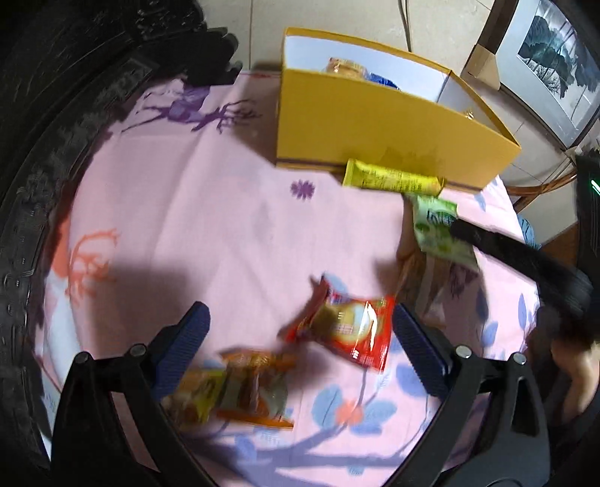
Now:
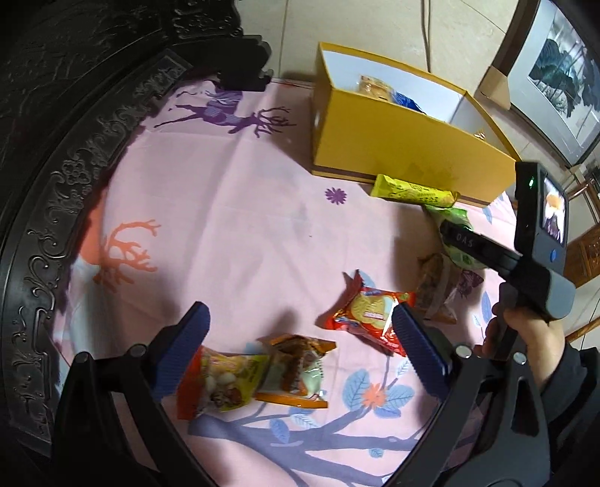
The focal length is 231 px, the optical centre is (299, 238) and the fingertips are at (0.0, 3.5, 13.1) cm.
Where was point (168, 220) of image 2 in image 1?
[129, 228]
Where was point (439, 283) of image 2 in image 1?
[421, 284]
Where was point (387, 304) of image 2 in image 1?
[357, 314]
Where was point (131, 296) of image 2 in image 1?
[93, 309]
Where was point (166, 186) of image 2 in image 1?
[128, 193]
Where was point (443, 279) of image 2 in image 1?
[426, 280]
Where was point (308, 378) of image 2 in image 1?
[268, 398]
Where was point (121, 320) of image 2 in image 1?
[85, 333]
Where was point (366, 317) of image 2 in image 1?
[334, 329]
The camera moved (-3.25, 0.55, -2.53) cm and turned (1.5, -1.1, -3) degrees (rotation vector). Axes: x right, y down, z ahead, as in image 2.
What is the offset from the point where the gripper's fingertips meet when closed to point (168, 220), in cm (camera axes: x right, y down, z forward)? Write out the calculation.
Same point in image 1: (129, 228)
Lens distortion: too large to triangulate
Depth ≈ 22.5 cm
Right of the camera ≈ -14.4 cm
Down from the camera ≈ -2.0 cm
From the fingertips = (right, down, depth) − fingertips = (-14.4, -2.0, 22.5) − (0.0, 3.5, 13.1) = (-14.4, -5.5, 9.4) cm
Between the fingers? no
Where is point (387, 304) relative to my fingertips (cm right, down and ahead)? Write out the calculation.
Same point in image 1: (357, 314)
Lens distortion: too large to triangulate
Depth ≈ 18.3 cm
Right of the camera ≈ 7.6 cm
Down from the camera ≈ 5.7 cm
From the fingertips = (right, down, depth) − fingertips = (7.6, 5.7, 18.3) − (0.0, 3.5, 13.1) = (7.6, 2.2, 5.2) cm
Between the fingers? no
